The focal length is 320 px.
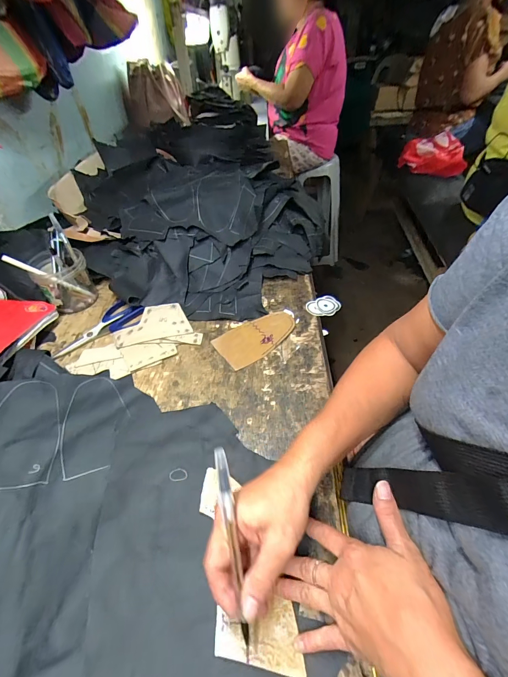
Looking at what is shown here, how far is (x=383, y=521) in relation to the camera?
0.847 ft

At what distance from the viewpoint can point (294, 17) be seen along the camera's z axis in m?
1.55

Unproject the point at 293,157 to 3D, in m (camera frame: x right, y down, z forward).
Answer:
(0.187, -0.850, 1.482)

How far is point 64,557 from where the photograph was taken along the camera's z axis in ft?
1.04

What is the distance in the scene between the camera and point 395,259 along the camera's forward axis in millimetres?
1930

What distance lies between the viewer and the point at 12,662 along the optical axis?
0.26m

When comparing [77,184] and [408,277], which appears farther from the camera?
[408,277]

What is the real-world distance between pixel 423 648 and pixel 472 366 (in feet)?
0.57

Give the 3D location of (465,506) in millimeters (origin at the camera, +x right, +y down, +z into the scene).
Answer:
(138, 110, 206)

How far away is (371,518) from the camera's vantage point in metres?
0.28

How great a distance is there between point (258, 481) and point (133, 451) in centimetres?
19.1

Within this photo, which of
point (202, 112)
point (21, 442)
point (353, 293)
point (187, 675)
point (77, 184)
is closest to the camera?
point (187, 675)

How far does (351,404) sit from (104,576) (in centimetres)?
29.3

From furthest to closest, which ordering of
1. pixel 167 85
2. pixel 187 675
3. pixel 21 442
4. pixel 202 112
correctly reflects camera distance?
1. pixel 167 85
2. pixel 202 112
3. pixel 21 442
4. pixel 187 675

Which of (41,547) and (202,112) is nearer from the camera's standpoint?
(41,547)

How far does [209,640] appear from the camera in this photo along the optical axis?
27.1cm

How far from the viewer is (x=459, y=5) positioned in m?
1.34

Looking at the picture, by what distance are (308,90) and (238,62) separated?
17.32 inches

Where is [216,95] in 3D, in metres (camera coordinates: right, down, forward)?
(-0.135, -0.871, 1.133)

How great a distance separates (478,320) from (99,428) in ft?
1.40

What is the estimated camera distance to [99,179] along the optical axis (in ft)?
2.70

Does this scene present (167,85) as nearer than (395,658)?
No

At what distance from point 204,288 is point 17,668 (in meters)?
0.51
